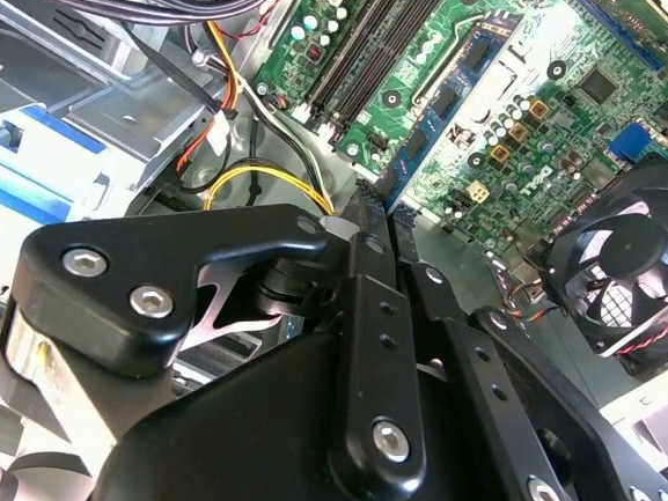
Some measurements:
For my depth test, please say which of the spot at pixel (346, 96) and the spot at pixel (349, 277) is the farther object.

spot at pixel (346, 96)

For my depth test, please say which of the spot at pixel (256, 124) and the spot at pixel (60, 41) is the farther object.

spot at pixel (256, 124)

For my depth test, please say which of the spot at pixel (445, 104) and the spot at pixel (140, 244) is the farther object.

spot at pixel (445, 104)

How much distance separates the camera from the spot at pixel (56, 421)? (in cm)

8.1

